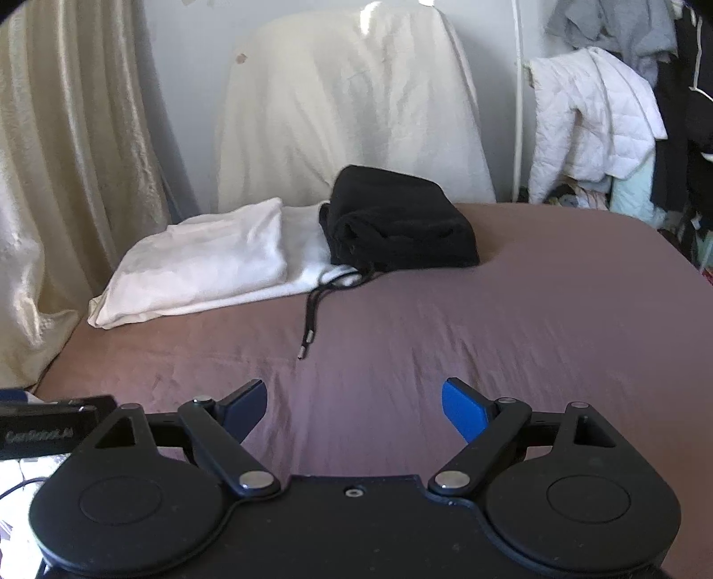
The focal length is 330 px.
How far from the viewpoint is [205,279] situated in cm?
50.2

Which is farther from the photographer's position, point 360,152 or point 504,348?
point 360,152

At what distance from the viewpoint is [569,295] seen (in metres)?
0.475

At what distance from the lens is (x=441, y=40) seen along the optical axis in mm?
645

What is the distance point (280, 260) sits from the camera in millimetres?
508

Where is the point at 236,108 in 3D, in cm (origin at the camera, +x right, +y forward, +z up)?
(-35.4, 78.1, 58.1)

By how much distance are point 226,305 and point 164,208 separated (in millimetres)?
851

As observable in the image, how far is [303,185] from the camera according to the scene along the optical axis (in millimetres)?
877

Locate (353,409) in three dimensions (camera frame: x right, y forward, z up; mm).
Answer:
(-8, 366, -110)

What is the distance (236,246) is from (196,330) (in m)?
0.161

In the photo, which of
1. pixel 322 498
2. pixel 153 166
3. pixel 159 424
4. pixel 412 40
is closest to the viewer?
pixel 322 498

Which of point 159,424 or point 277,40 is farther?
point 277,40

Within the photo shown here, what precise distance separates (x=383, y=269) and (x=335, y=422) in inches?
10.38

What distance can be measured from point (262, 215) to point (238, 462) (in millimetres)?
608

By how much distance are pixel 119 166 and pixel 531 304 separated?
50.01 inches

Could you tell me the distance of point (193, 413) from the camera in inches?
3.30

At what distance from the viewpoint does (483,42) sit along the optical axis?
2.647ft

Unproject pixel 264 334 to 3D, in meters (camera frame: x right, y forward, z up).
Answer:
(-0.137, 0.469, -0.032)

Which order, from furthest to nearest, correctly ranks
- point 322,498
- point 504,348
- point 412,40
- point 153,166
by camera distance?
point 153,166
point 412,40
point 504,348
point 322,498

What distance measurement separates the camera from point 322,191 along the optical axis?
0.881 m

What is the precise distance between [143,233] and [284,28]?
838 mm

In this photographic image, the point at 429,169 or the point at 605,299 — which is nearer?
the point at 605,299

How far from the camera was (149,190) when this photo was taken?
3.238 ft
